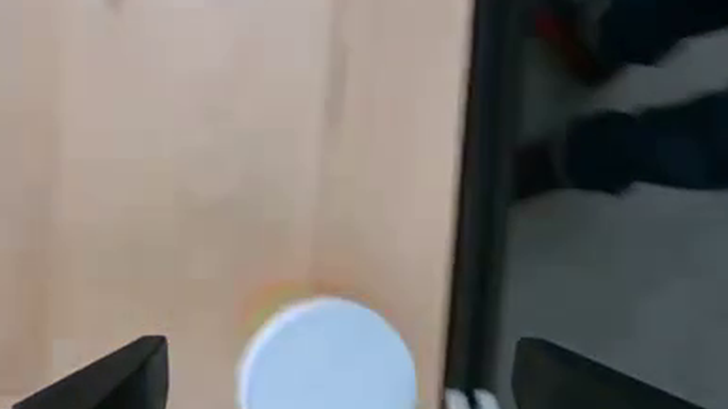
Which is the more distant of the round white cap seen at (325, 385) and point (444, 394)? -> point (444, 394)
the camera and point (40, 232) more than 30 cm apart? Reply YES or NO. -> NO
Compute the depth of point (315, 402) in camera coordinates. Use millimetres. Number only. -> 161
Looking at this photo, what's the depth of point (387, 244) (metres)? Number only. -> 0.233
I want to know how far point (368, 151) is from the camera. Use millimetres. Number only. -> 231
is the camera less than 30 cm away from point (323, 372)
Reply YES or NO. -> YES
